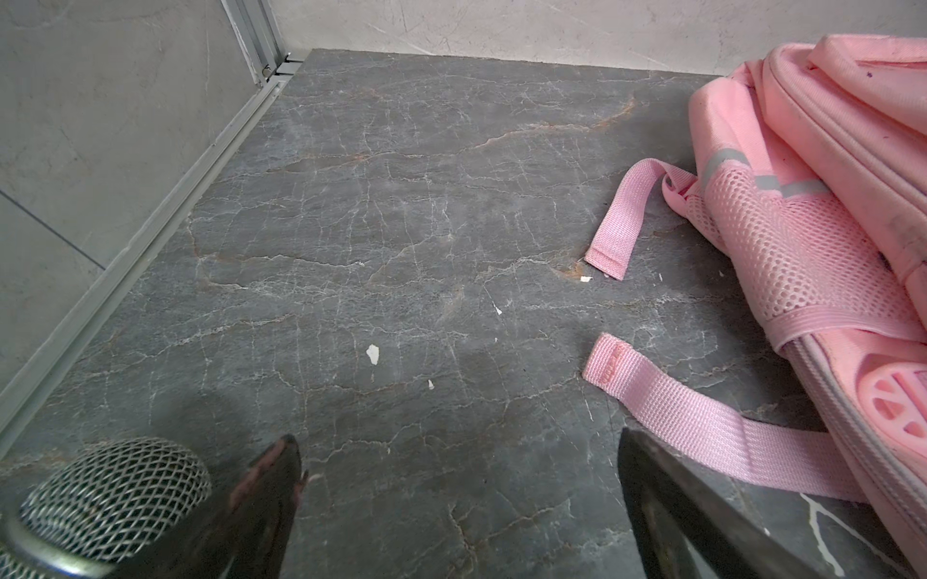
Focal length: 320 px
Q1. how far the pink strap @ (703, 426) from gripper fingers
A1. Measured from the fingertips, the pink strap @ (703, 426) is 11 centimetres away.

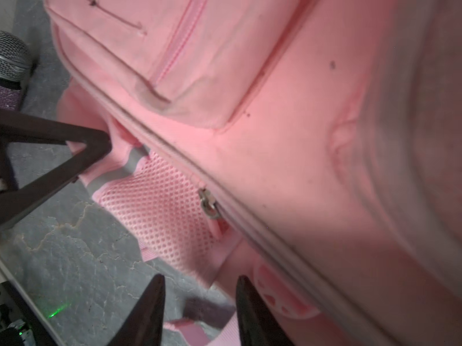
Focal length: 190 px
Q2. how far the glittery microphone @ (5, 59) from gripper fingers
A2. Measured from the fingertips, the glittery microphone @ (5, 59) is 35 centimetres away.

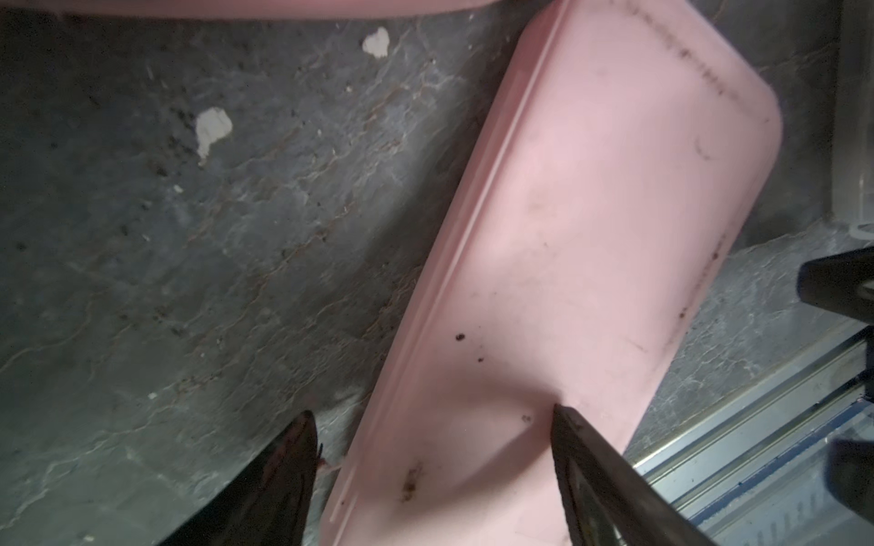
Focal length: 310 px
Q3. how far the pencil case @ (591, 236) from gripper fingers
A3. Measured from the fingertips, the pencil case @ (591, 236) is 7 centimetres away.

